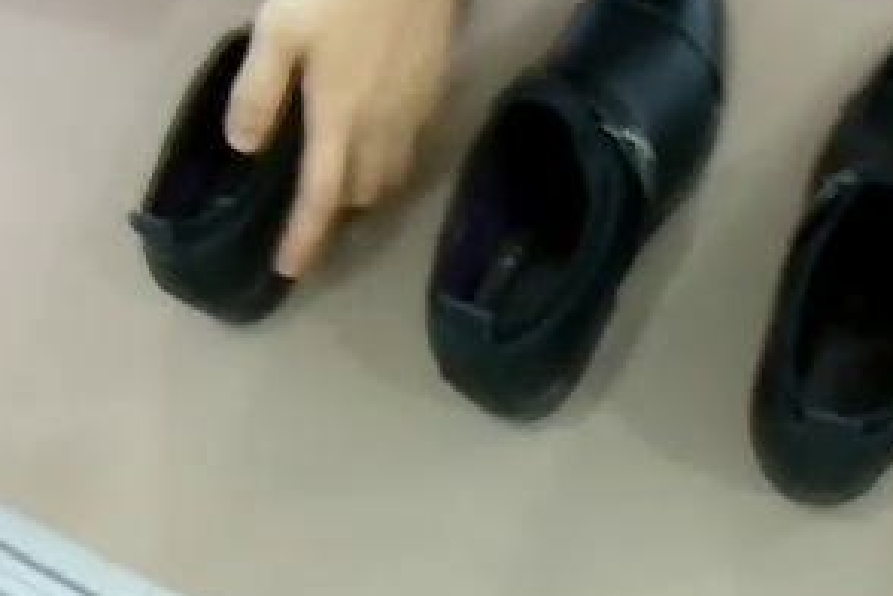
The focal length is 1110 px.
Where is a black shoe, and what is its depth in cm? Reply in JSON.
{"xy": [590, 150], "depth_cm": 45.5}
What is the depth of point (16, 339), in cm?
58.8
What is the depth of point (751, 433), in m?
0.505
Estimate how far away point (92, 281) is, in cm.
58.8
